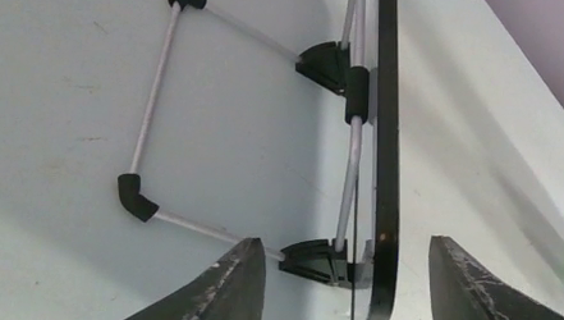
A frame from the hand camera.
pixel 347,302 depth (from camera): 35.0cm
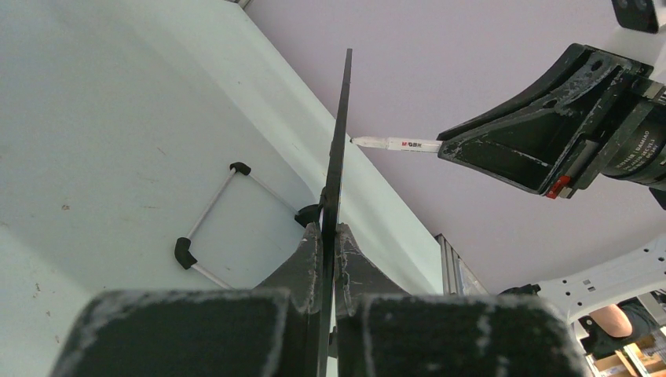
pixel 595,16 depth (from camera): 61.6cm
